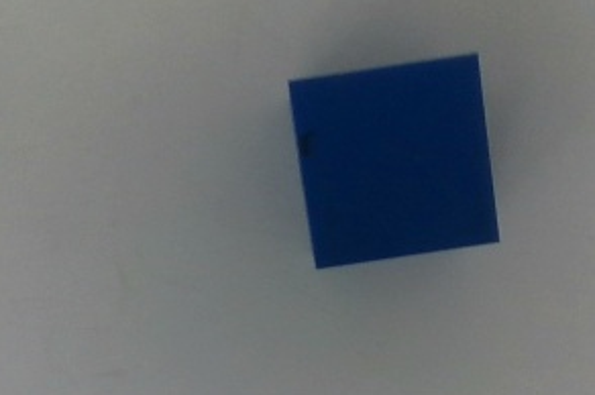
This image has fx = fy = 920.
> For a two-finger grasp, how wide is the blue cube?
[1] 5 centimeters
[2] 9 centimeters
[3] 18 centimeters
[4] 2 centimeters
1
